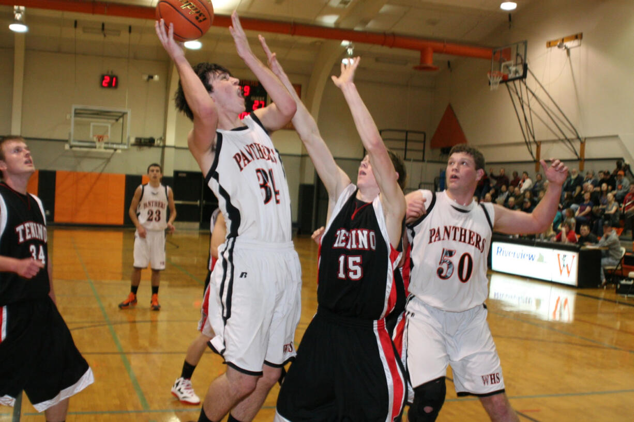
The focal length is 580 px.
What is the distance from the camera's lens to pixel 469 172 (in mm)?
3727

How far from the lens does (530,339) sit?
22.6 feet

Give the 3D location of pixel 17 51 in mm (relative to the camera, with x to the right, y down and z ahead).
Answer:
(-10053, -5352, 19609)

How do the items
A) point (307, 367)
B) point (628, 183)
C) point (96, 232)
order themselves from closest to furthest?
point (307, 367)
point (628, 183)
point (96, 232)

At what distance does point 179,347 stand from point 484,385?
339cm

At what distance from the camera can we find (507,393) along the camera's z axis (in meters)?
4.81

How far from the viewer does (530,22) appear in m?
18.6

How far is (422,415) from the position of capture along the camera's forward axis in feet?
10.7

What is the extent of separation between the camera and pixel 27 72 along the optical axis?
2030cm

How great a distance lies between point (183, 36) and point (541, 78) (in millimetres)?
17020

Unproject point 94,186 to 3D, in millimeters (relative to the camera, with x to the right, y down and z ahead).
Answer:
(-8029, -879, 21094)

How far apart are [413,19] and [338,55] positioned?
274 centimetres

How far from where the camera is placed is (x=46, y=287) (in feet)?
10.3

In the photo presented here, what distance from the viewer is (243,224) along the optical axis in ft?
9.75

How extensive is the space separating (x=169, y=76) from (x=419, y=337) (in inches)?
776

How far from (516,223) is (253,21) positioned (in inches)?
559

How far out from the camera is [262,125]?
3.34 meters

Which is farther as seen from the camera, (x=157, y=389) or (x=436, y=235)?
(x=157, y=389)

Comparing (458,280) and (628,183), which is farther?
(628,183)

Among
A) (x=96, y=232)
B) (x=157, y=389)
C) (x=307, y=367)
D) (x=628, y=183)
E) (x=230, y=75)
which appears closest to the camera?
(x=307, y=367)

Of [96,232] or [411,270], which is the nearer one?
[411,270]

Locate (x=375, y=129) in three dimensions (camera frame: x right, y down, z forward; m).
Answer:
(0.28, -0.39, 2.77)

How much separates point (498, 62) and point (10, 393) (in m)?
17.9
